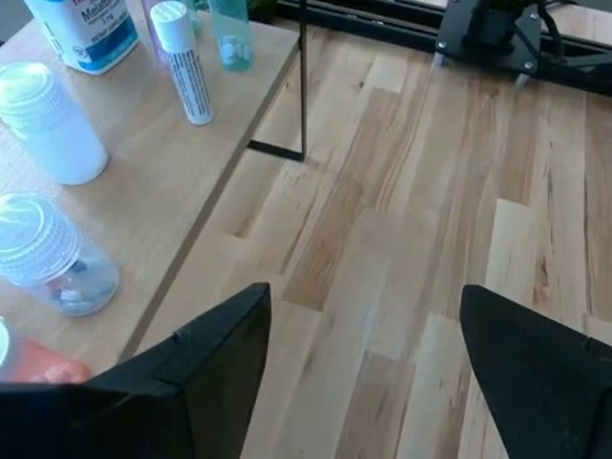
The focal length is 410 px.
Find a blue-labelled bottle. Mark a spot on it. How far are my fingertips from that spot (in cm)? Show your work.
Where the fingertips would meet: at (375, 305), depth ≈ 11.0 cm
Blue-labelled bottle: at (239, 51), depth ≈ 28.5 cm
Forward = object depth - fingertip depth = 28.5 - 11.0 = 17.5 cm
Right of the fingertips ≈ -7.8 cm
Down from the fingertips ≈ -14.5 cm
Distance = √(forward² + right² + down²) = √(17.5² + (-7.8)² + (-14.5)²) = 24.0 cm
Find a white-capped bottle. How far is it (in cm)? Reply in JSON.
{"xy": [168, 26], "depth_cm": 20.7}
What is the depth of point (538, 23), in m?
0.512
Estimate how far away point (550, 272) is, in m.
0.387
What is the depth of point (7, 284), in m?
0.207
